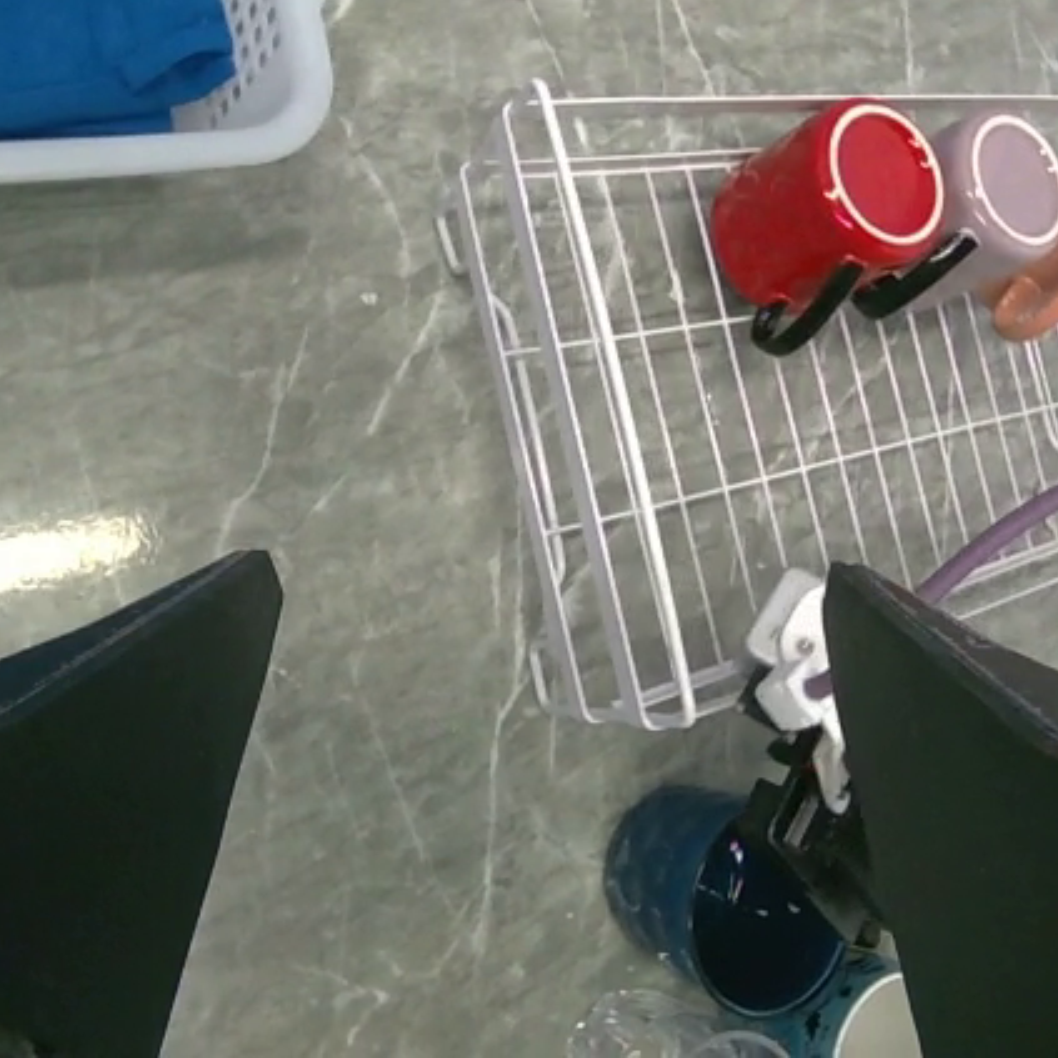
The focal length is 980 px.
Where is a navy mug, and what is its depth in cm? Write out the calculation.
Location: (771, 956)
Opposite edges: (641, 803), (786, 1012)
Span in the image = sqrt((786 - 641)^2 + (1012 - 803)^2) = 254 px
True span: about 11.0 cm
Distance from the camera = focal length * true span / span in the image = 980 * 11.0 / 254 = 42.4 cm
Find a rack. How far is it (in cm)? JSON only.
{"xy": [694, 463], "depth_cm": 54.3}
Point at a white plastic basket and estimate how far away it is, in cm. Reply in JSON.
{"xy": [258, 118], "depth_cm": 38.3}
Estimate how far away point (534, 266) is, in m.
0.426
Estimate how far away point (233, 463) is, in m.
0.436
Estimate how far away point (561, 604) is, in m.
0.491
